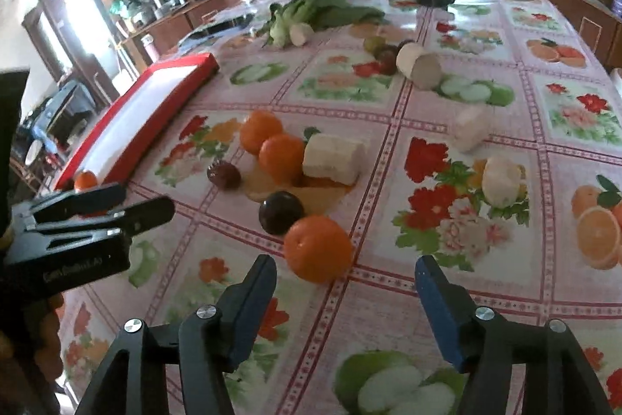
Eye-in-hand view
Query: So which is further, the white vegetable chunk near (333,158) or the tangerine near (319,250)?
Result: the white vegetable chunk
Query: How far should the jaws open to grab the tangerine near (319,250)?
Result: 34 millimeters
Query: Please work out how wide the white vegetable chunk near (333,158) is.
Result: 39 millimeters
